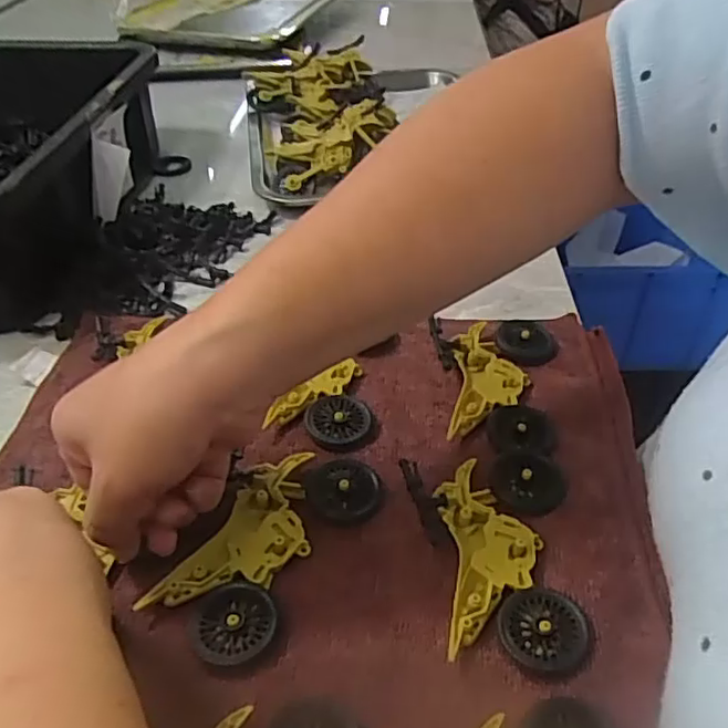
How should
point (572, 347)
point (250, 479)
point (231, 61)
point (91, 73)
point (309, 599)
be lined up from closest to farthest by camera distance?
point (309, 599), point (250, 479), point (572, 347), point (91, 73), point (231, 61)

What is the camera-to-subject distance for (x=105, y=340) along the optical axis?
436 mm

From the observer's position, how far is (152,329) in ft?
1.489

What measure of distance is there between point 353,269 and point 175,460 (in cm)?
10.3

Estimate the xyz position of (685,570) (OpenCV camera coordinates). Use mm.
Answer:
(116, 75, 235)

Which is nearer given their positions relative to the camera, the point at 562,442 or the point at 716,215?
the point at 716,215

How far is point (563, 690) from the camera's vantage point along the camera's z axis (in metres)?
0.260

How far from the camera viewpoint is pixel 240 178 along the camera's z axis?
27.64 inches

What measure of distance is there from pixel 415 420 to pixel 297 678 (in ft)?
0.535

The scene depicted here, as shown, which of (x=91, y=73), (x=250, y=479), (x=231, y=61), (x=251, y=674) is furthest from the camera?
(x=231, y=61)

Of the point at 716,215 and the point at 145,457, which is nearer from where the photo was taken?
the point at 145,457

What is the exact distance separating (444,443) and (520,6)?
1685 millimetres

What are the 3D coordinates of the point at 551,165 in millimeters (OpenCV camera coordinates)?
(79, -83, 279)

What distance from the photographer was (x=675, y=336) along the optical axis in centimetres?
116.9

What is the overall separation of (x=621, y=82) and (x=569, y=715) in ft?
0.824

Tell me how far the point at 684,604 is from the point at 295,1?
1.230 m

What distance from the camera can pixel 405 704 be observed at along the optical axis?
0.263m

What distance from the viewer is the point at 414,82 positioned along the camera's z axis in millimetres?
876

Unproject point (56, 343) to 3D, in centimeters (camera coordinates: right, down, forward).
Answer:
(-20.4, -1.3, 46.9)

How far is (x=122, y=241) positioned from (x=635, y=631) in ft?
1.415

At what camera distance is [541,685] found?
26.4cm

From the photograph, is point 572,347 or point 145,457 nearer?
point 145,457

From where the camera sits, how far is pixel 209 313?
0.265 m
